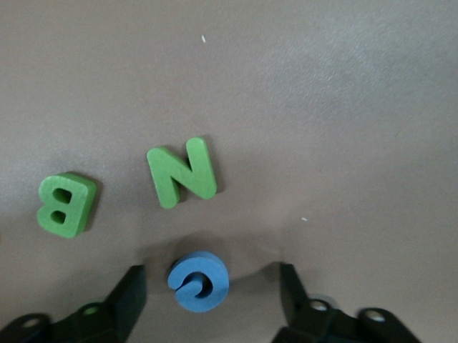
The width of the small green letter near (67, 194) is 26 mm.
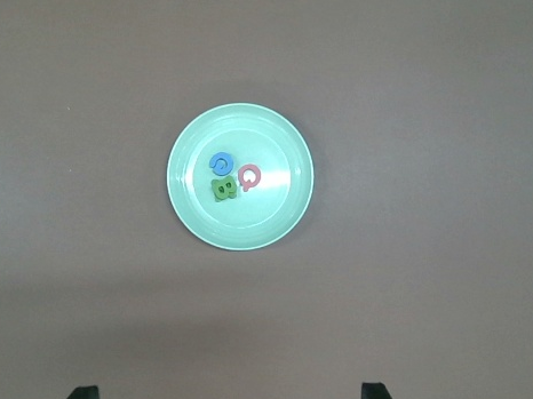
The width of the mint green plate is 197 mm.
